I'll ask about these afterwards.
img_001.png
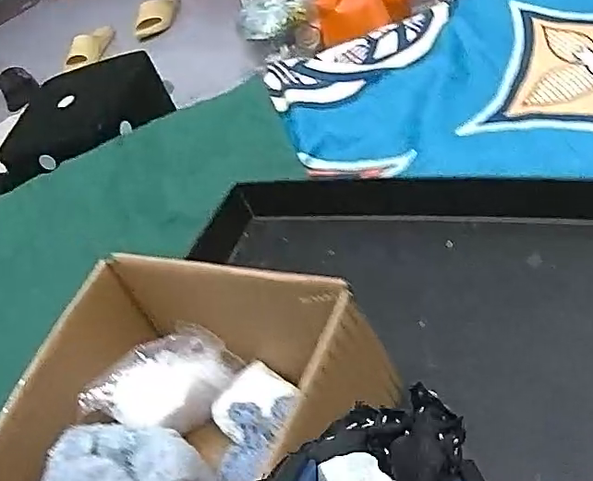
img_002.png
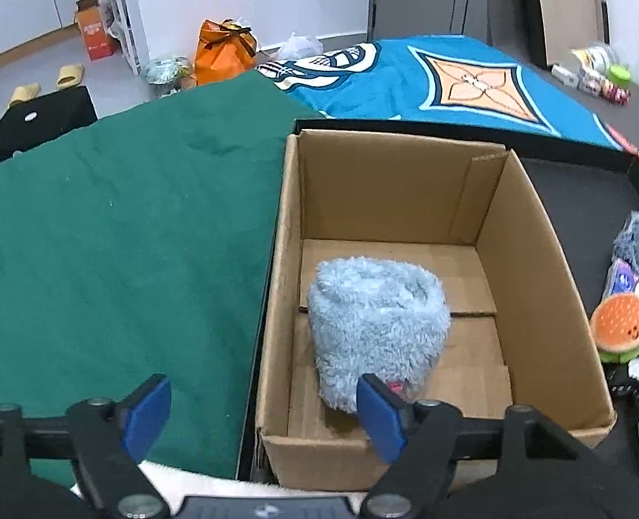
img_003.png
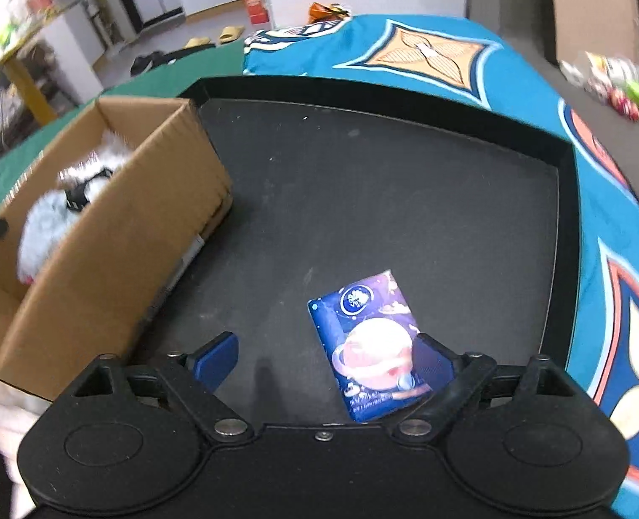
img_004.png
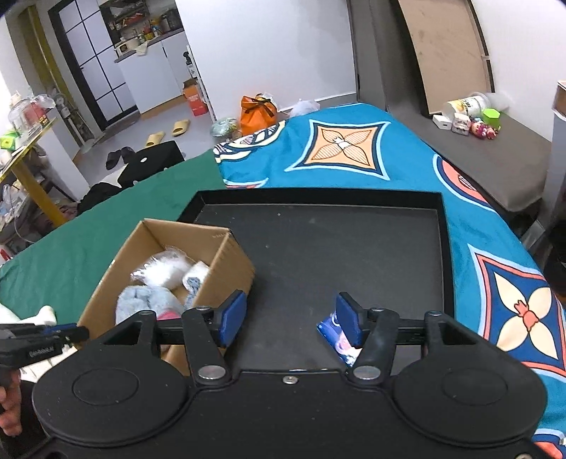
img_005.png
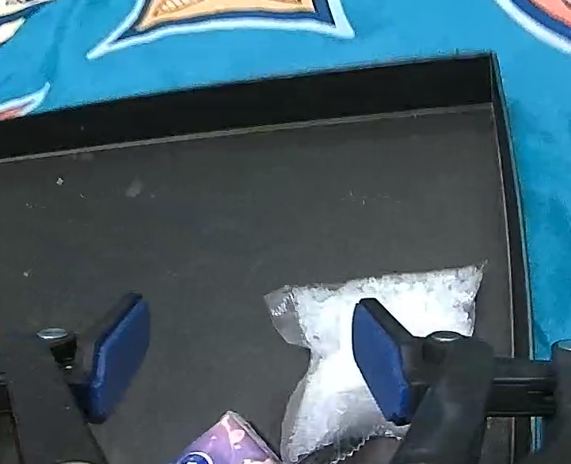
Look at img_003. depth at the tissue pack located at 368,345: 0.15 metres.
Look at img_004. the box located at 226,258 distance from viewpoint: 0.27 metres.
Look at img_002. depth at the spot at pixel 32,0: 1.62 metres.
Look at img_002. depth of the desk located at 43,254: 0.33 metres.
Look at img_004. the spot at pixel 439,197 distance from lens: 0.33 metres.
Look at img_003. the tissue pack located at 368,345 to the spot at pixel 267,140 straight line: 0.21 metres.
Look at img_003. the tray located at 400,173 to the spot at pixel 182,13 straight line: 3.22 metres.
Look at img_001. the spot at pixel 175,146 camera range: 0.62 metres.
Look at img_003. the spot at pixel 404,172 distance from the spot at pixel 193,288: 0.18 metres.
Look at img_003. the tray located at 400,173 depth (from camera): 0.23 metres.
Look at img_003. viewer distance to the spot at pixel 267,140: 0.28 metres.
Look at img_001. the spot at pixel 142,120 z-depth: 1.29 metres.
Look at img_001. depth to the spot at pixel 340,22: 1.37 metres.
